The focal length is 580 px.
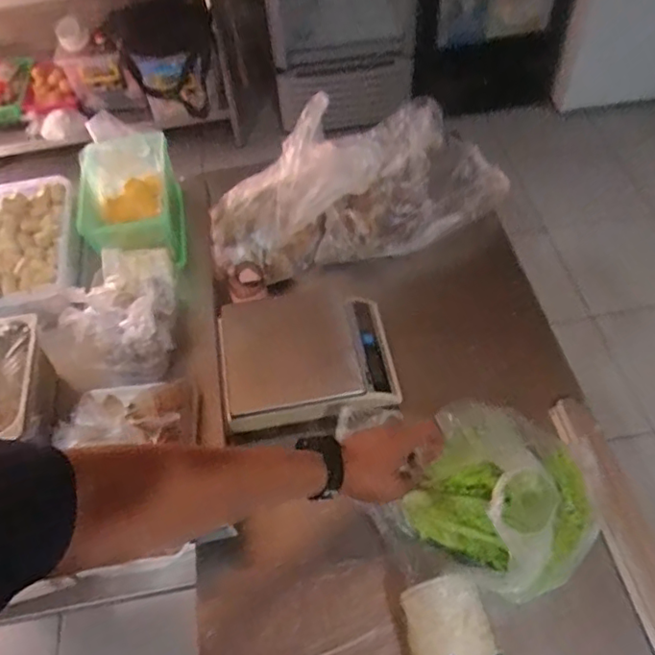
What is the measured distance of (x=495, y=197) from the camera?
99.0 centimetres

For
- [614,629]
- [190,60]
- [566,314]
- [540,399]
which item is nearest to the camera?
[614,629]

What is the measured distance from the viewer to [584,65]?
2155mm

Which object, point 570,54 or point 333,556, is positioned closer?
point 333,556

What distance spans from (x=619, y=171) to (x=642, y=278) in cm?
43.1

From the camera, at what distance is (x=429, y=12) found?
2152mm

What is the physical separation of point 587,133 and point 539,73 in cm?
29.5

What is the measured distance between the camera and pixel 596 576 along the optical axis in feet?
2.225

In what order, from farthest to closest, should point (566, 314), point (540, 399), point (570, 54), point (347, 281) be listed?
1. point (570, 54)
2. point (566, 314)
3. point (347, 281)
4. point (540, 399)

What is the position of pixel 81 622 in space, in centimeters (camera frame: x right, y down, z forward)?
(-45.4, 54.4, 107.4)

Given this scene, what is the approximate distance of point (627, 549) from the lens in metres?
0.687

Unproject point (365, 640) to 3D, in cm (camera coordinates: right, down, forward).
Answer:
(4.2, 34.6, 64.6)

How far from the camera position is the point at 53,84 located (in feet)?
6.999

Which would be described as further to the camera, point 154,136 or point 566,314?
point 566,314

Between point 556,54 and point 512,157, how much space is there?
15.75 inches

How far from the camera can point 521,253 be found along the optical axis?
72.40 inches

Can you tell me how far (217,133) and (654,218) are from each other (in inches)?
65.48

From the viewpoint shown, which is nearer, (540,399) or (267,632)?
(267,632)

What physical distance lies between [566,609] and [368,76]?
2.031 metres

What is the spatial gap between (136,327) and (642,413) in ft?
4.877

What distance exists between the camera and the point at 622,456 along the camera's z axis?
1.492 metres

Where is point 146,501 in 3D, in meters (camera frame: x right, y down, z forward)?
(-0.145, 0.139, 0.466)

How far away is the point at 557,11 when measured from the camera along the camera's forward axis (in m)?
2.121
